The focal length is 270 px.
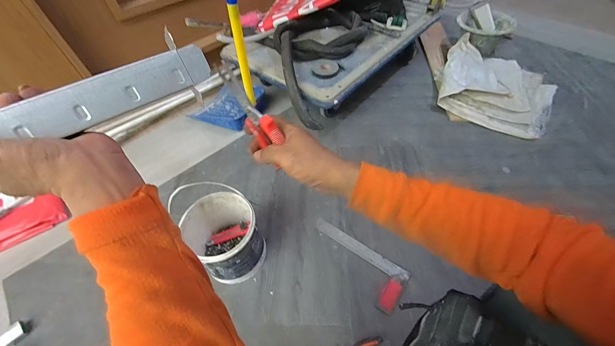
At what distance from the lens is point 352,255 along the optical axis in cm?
76.9

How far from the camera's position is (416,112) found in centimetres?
111.0

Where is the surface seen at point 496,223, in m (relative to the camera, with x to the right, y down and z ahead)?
(0.202, 0.054, 0.286)

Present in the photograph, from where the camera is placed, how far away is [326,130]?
1082 mm

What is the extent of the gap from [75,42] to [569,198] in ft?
5.856

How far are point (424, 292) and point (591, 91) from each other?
1.199 metres

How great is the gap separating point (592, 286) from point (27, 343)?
109.5 cm

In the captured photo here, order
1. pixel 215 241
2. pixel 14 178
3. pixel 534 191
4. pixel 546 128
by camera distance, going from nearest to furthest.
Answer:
1. pixel 14 178
2. pixel 215 241
3. pixel 534 191
4. pixel 546 128

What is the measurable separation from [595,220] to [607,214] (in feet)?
0.108

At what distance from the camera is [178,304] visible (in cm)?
24.0

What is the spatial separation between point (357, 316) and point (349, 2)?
117.5cm

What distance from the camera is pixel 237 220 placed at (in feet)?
2.668

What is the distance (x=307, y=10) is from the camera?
1.043 meters

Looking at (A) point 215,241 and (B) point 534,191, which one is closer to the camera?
(A) point 215,241

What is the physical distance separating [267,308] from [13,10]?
1.276 metres

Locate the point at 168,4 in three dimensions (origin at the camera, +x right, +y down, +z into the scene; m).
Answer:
(-0.561, -0.682, 1.081)

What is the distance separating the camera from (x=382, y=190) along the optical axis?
312 mm

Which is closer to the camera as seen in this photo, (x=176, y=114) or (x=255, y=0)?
(x=176, y=114)

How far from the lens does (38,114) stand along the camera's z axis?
23.4cm

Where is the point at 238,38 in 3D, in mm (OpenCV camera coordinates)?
(-222, -435, 861)

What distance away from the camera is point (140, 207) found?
0.800 feet

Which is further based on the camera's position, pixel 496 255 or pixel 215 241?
pixel 215 241

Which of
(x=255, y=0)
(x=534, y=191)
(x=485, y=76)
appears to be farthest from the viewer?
(x=255, y=0)
